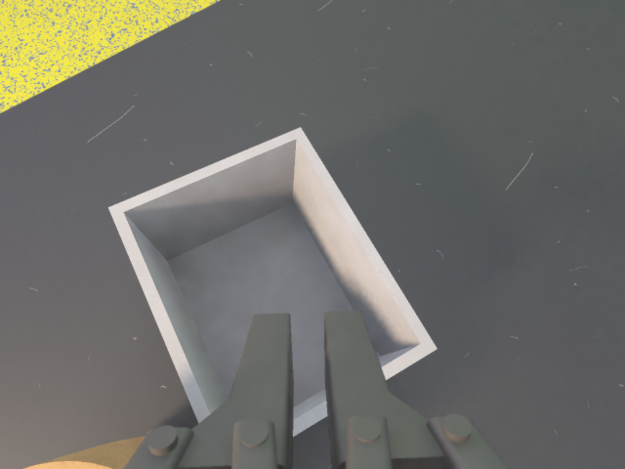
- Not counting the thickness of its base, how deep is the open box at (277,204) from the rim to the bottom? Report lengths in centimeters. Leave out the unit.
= 7.7
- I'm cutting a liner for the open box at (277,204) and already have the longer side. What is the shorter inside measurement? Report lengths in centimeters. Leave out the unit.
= 8.8
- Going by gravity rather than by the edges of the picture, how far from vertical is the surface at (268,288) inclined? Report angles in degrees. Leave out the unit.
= 90
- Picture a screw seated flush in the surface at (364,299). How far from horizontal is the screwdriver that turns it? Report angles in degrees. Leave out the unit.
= 0
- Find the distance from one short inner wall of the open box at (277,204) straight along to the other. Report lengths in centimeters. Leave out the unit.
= 11.3
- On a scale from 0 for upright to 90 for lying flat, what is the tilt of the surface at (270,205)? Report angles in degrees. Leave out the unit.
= 0
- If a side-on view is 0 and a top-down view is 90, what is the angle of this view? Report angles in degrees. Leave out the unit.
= 69
